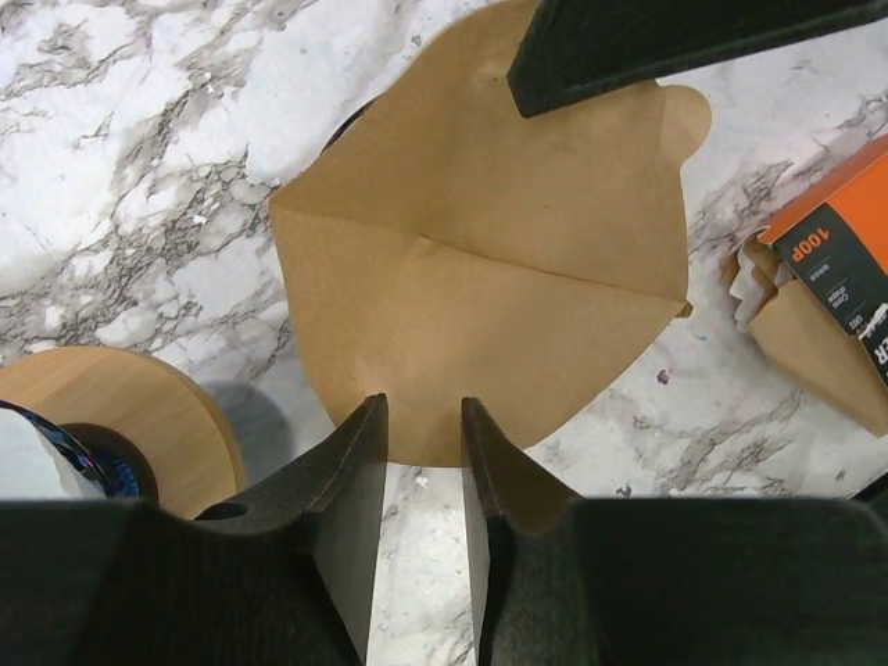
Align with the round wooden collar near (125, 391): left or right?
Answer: left
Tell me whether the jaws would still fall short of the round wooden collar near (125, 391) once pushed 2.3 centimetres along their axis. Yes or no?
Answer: yes
